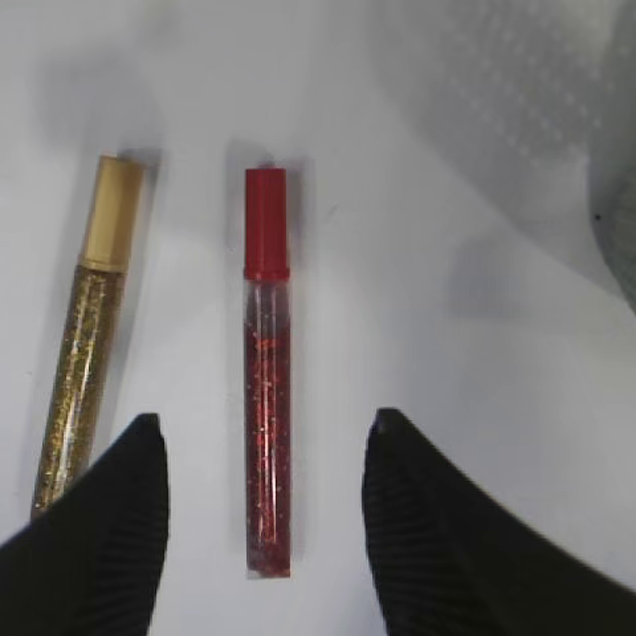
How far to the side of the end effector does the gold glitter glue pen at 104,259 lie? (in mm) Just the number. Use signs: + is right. -44
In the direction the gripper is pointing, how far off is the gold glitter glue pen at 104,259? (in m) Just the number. 0.076
